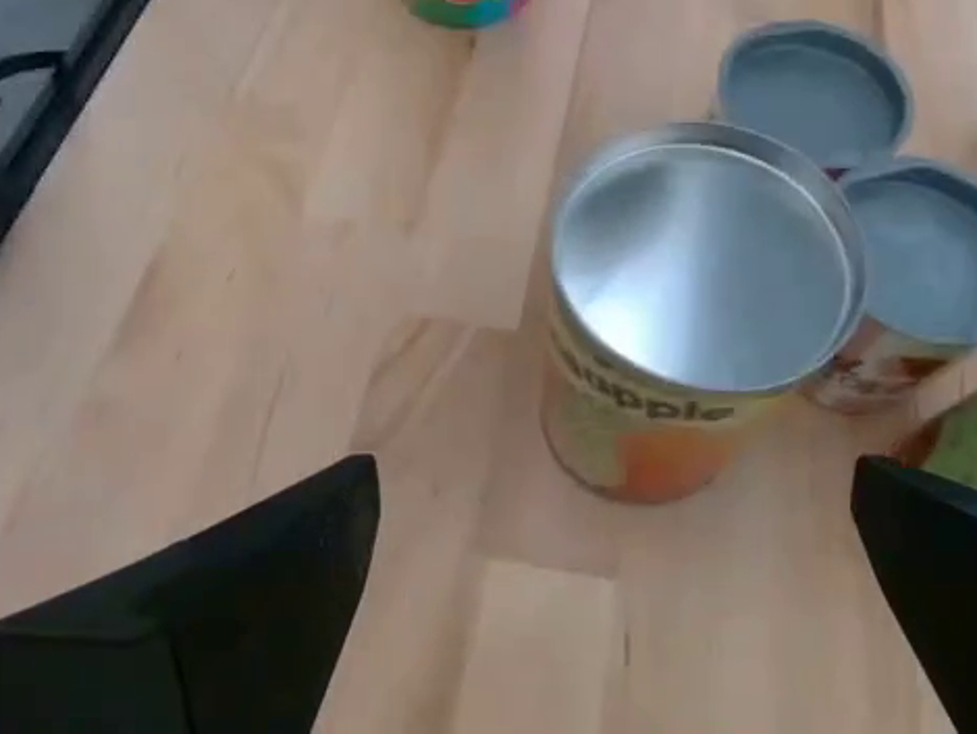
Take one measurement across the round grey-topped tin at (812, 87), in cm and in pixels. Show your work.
Actual size ≈ 6.4 cm
Edge pixels: (730, 48), (907, 132)
Size in pixels = √((907 - 730)² + (132 - 48)²) = 196 px
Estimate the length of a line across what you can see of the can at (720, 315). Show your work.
Actual size ≈ 6.2 cm
Edge pixels: (554, 304), (855, 324)
Size in pixels = √((855 - 554)² + (324 - 304)²) = 302 px
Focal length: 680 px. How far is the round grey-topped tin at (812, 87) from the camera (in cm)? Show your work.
Distance = focal length × actual size / size in pixels = 680 × 6.4 / 196 = 22.2 cm
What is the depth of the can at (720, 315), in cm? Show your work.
Distance = focal length × actual size / size in pixels = 680 × 6.2 / 302 = 14.0 cm
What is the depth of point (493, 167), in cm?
27.1
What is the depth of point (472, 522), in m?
0.213
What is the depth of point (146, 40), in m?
0.292
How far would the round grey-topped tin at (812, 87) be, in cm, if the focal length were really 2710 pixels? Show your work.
Distance = focal length × actual size / size in pixels = 2710 × 6.4 / 196 = 88.5 cm
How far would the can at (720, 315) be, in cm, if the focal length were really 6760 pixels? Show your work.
Distance = focal length × actual size / size in pixels = 6760 × 6.2 / 302 = 138.8 cm
